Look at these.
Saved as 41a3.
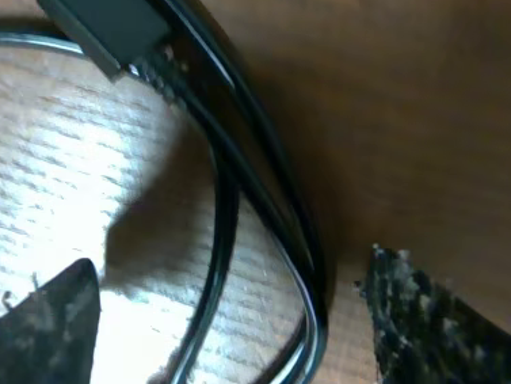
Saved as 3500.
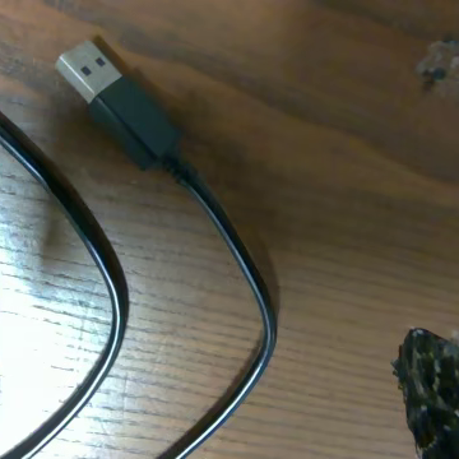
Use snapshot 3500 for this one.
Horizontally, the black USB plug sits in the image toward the left.
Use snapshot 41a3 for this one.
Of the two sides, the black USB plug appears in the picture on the left.
